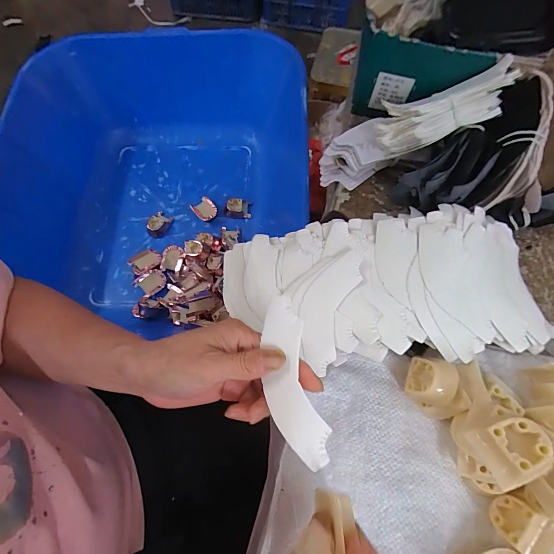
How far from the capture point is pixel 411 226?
31.3 centimetres

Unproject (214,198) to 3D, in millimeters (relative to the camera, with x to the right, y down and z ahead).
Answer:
(-133, -163, 670)

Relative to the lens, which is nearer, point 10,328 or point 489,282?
point 10,328

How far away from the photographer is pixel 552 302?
0.34 meters

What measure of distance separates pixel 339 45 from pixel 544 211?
919mm

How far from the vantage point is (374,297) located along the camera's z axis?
0.29 meters

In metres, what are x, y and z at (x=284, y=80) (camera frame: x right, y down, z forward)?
(0.012, -0.361, 0.605)

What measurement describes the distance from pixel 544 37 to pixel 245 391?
1.419 feet

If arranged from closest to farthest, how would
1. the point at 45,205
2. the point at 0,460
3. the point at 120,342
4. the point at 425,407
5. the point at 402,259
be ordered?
the point at 0,460
the point at 120,342
the point at 425,407
the point at 402,259
the point at 45,205

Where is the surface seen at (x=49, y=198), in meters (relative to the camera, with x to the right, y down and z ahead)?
(-0.461, -0.158, 0.639)

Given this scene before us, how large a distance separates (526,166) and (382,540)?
0.37 meters

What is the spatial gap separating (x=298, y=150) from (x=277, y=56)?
0.522 feet

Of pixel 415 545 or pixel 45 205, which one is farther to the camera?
pixel 45 205

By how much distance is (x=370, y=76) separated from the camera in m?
0.38

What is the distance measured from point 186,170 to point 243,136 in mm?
146

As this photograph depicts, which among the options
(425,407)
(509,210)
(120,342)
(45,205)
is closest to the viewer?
(120,342)

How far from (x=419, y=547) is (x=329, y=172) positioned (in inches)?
14.82

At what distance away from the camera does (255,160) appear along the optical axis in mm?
707

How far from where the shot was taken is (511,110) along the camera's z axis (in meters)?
0.33

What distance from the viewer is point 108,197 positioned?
0.68 meters

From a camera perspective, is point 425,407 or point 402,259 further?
point 402,259

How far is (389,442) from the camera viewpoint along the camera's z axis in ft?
0.91

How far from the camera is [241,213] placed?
25.37 inches
